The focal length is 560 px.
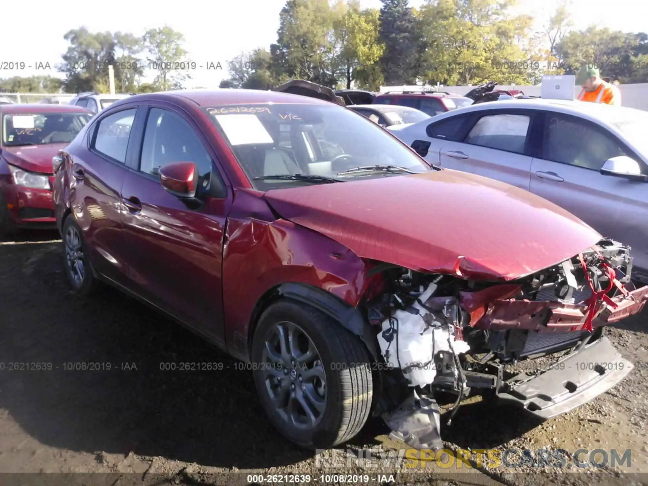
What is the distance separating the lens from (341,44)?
54.1 meters

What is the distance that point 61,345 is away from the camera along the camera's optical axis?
13.3ft

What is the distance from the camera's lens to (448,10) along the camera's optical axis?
44.0 m

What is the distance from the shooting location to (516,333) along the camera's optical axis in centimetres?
262

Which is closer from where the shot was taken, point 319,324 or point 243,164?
point 319,324

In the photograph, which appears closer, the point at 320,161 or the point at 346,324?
the point at 346,324

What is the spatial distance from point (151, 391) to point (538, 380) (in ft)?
7.29

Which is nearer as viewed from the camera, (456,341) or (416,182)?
(456,341)

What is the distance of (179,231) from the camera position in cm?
331

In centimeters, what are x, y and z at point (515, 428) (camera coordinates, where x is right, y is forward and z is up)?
(104, 304, -101)

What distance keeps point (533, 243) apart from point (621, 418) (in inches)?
53.1

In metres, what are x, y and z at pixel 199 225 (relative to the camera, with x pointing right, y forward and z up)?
(-0.71, 3.17, 0.10)

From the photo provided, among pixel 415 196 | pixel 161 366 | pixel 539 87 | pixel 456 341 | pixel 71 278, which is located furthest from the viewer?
pixel 539 87

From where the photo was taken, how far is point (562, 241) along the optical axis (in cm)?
268

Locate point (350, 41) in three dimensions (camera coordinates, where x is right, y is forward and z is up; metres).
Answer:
(2.40, 51.00, 18.51)

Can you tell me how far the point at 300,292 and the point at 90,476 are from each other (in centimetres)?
135

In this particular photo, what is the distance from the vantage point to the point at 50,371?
3.70 meters

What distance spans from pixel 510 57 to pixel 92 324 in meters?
44.3

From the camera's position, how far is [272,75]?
186 ft

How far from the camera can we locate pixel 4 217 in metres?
6.77

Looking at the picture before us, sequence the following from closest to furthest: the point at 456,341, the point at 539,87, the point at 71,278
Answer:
1. the point at 456,341
2. the point at 71,278
3. the point at 539,87

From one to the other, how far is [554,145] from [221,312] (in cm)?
365

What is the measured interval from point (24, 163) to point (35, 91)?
41611 millimetres
